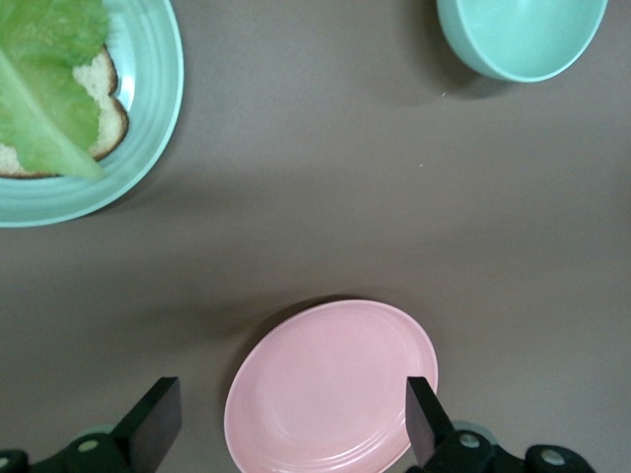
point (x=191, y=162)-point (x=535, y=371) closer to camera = Point (x=191, y=162)
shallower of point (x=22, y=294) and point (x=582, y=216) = Point (x=22, y=294)
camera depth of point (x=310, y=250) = 0.32 m
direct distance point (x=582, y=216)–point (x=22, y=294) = 0.51 m
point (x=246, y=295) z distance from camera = 0.31 m
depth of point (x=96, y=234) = 0.27 m
